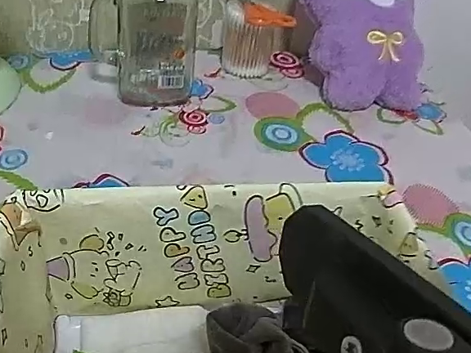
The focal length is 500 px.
> Real-world size check: is the purple plush rabbit at <370, 15> or the cotton swab jar at <247, 39> larger?
purple plush rabbit
> From where the camera sits, is the cotton swab jar at <247, 39> farther or closer than the white folded cloth at <141, 329>?
farther
> Compared to the pale yellow cartoon-print fabric box at <165, 252>, is the white folded cloth at <141, 329> down or up on screen?
down
> Which side of the image would the white folded cloth at <141, 329> move toward on its way to the purple plush rabbit at <370, 15>, the left or the right?
right
